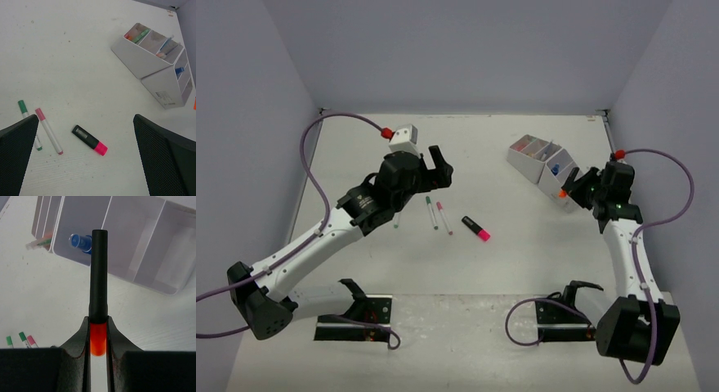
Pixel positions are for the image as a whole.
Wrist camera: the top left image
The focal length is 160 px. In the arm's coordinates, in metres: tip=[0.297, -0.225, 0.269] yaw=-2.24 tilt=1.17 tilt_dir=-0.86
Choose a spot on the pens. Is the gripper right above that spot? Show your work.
Pens: at (48, 130)
Spot straight below the gripper: (43, 138)
Gap right in the image ≈ 0.008 m
Gap up in the image ≈ 0.017 m
Image right, in the arm's axes = (cos(yaw), sin(yaw)) = (cos(-2.24), sin(-2.24)) = (-0.620, -0.784)
Image up, in the arm's axes = (-sin(yaw), cos(yaw)) = (0.784, -0.620)
Move = gap right * image right + gap up * image up = 0.008 * (-0.620, -0.784) + 0.017 * (0.784, -0.620) = (0.008, -0.017) m
Goal = tip + move = (0.297, -0.225) + (0.008, -0.017) = (0.305, -0.242) m
Distance to move = sqrt(0.008^2 + (-0.017)^2) = 0.019 m
Lined up (within 0.02 m)? 0.019 < 0.02, so yes
